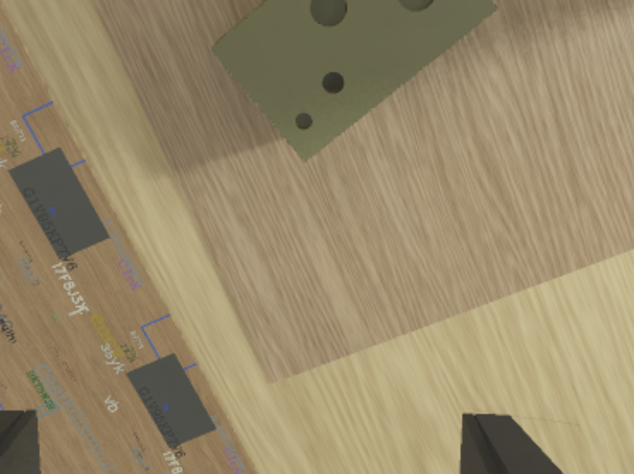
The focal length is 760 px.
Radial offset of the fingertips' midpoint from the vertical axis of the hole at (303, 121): 2.5 cm
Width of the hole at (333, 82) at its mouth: 1.0 cm
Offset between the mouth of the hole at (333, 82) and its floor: 1.3 cm
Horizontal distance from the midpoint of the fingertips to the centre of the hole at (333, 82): 4.8 cm
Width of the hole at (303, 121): 0.8 cm
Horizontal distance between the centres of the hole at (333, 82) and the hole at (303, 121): 2.3 cm
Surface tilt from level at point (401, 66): 0°
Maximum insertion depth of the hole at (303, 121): 0.6 cm
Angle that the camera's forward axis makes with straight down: 20°
